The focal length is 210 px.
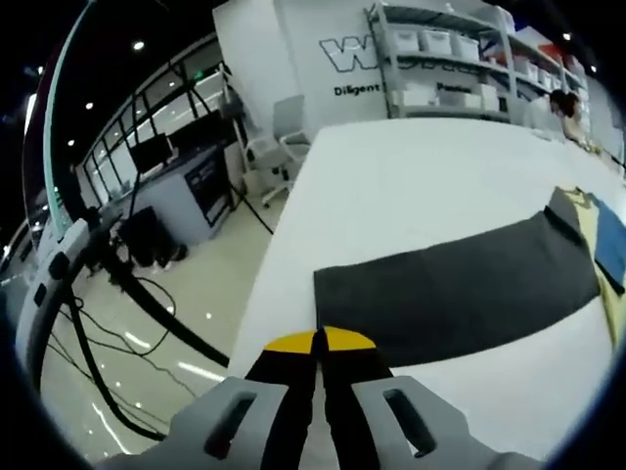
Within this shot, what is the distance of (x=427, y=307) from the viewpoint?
118mm

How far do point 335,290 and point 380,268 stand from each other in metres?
0.040

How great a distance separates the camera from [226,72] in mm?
1500

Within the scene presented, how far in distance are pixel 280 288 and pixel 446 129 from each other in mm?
662

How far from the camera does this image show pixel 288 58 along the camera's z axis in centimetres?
152.9

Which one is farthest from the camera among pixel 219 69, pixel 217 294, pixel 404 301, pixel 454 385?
pixel 219 69

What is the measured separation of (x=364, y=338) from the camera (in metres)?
0.089

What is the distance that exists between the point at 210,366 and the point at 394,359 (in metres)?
1.196

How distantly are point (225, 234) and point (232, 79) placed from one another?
161.6 cm

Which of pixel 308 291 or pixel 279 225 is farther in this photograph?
pixel 279 225

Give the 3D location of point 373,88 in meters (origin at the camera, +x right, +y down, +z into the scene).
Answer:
(0.637, -1.675, 1.900)

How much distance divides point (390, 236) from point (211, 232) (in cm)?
185.0

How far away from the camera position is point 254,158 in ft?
6.850

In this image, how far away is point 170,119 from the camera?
2423mm

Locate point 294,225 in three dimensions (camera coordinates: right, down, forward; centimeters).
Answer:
(-2.7, -1.1, 24.7)

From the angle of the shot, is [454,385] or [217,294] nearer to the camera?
[454,385]

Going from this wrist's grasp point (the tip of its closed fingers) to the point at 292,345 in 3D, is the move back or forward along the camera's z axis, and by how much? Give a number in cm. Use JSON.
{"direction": "back", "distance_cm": 3.6}

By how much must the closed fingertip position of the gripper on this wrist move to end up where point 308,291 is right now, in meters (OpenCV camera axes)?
(-0.005, -0.004, 0.041)

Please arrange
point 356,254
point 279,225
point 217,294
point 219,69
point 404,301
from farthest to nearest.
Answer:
point 219,69
point 217,294
point 279,225
point 356,254
point 404,301

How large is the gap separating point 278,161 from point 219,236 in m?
0.915

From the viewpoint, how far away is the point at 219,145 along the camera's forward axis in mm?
1739

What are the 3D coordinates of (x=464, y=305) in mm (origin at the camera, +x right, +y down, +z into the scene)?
(99, 48, 109)

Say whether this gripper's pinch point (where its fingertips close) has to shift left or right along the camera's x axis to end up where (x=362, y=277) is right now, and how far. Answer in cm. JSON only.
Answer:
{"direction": "right", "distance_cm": 3.8}

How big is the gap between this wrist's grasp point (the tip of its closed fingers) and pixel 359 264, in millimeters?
66

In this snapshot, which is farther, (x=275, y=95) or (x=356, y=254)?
(x=275, y=95)

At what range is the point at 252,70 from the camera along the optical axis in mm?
1573

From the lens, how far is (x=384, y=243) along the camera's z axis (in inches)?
7.40
